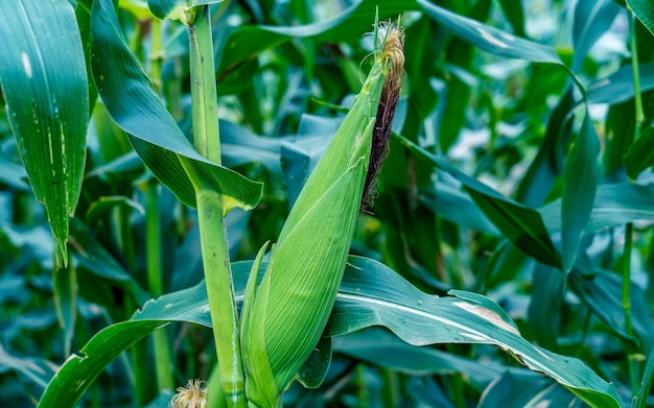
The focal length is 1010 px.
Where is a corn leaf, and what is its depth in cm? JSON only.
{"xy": [578, 191], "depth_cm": 97.4}
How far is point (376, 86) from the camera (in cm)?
76.0
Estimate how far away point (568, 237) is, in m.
0.97
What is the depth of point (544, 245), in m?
1.03
